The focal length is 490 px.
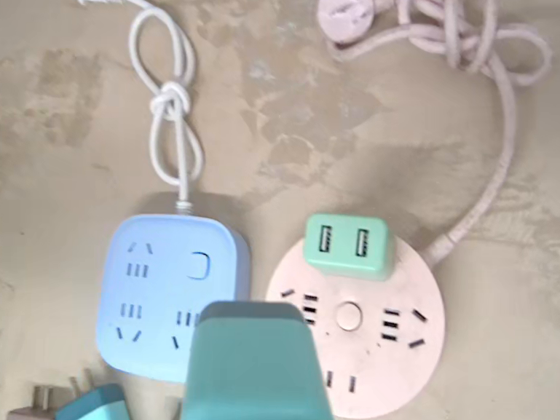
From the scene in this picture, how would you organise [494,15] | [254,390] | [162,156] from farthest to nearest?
1. [162,156]
2. [494,15]
3. [254,390]

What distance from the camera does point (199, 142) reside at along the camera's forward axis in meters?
0.36

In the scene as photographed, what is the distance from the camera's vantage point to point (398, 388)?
0.26m

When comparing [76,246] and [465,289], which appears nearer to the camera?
[465,289]

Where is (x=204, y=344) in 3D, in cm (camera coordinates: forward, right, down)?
(9.6, -1.5, 2.5)

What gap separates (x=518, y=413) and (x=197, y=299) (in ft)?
0.62

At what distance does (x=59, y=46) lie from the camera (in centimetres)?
42.1

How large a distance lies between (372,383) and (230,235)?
0.12 metres

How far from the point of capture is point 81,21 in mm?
419

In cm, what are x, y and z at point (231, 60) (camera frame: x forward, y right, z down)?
(36.6, -3.7, -10.5)

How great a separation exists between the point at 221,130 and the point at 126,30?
129mm

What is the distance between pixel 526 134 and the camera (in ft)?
0.98

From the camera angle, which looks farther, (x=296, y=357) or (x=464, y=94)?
(x=464, y=94)

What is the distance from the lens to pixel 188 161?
14.11 inches

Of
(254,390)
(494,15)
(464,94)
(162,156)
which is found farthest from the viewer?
(162,156)

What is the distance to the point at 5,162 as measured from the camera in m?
0.41

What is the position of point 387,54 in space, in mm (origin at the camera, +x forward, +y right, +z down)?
(332, 70, -97)

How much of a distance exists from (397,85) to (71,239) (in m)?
0.26

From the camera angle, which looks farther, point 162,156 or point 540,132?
point 162,156

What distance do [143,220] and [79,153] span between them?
0.354ft

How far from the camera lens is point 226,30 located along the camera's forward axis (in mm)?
373

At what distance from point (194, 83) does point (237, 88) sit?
0.04 meters

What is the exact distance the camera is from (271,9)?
0.36 meters
